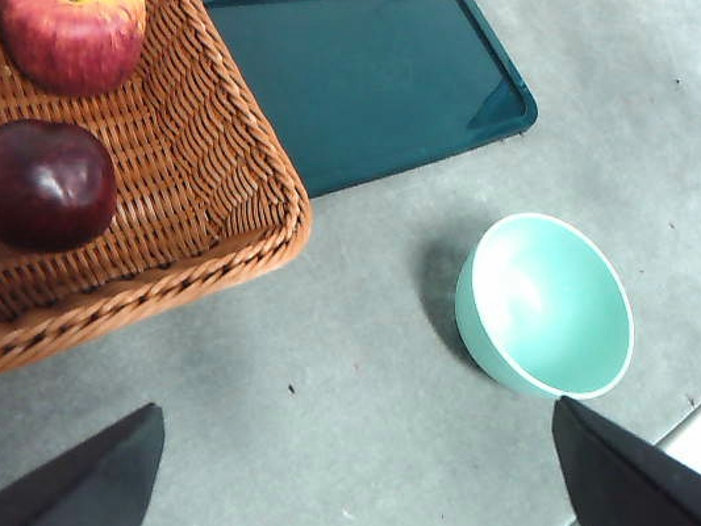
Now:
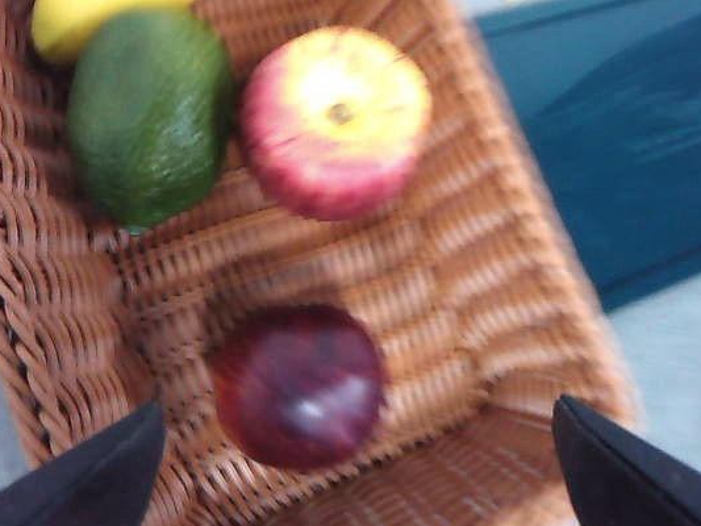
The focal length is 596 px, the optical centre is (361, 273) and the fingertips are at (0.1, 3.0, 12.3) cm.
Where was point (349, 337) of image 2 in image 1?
[82, 132]
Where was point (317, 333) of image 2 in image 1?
[54, 126]
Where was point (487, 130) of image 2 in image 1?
[200, 22]
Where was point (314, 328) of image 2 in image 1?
[52, 123]
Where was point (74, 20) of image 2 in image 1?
out of view
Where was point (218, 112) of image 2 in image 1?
out of view
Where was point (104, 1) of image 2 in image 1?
out of view
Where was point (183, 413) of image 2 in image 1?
out of view
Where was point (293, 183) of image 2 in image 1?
[34, 29]
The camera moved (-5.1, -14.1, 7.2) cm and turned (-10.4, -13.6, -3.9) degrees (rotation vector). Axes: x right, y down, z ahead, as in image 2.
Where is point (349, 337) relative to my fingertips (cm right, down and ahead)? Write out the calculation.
Match in image 1: (82, 132)
Lens distortion: small
Corrected for the turn = (82, 132) rotated by (10.4, 13.6, 3.9) degrees = (242, 13)
Disparity in y = 13 - 337 = -324 px
Pixels from centre = 13 - 273 = -260 px
Depth = (focal length * move down - pixels from centre * move ahead) / disparity = (596 * (-14.1) - (-260) * 7.2) / (-324) = (-8403.6 - (-1872)) / (-324) = -6531.6 / (-324) = 20.2 cm
Right of the camera = (x - centre x) * depth / focal length = (349 - 361) * 20.2 / 596 = -0.4 cm
Down from the camera = (y - centre y) * depth / focal length = (337 - 273) * 20.2 / 596 = 2.2 cm
Offset = (right, down, depth) - fingertips = (-0.4, 2.2, 20.2) - (0.1, 3.0, 12.3) = (-0.5, -0.8, 7.9) cm
Would closing now pinch that exact spot? no
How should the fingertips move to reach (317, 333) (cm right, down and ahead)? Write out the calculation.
Match in image 1: (54, 126)
Lens distortion: small
Corrected for the turn = (54, 126) rotated by (10.4, 13.6, 3.9) degrees = (217, 7)
Disparity in y = 7 - 333 = -326 px
Pixels from centre = 7 - 273 = -266 px
Depth = (focal length * move down - pixels from centre * move ahead) / disparity = (596 * (-14.1) - (-266) * 7.2) / (-326) = (-8403.6 - (-1915.2)) / (-326) = -6488.4 / (-326) = 19.9 cm
Right of the camera = (x - centre x) * depth / focal length = (317 - 361) * 19.9 / 596 = -1.5 cm
Down from the camera = (y - centre y) * depth / focal length = (333 - 273) * 19.9 / 596 = 2.0 cm
Offset = (right, down, depth) - fingertips = (-1.5, 2.0, 19.9) - (0.1, 3.0, 12.3) = (-1.6, -1.0, 7.6) cm
Would closing now pinch that exact spot? no
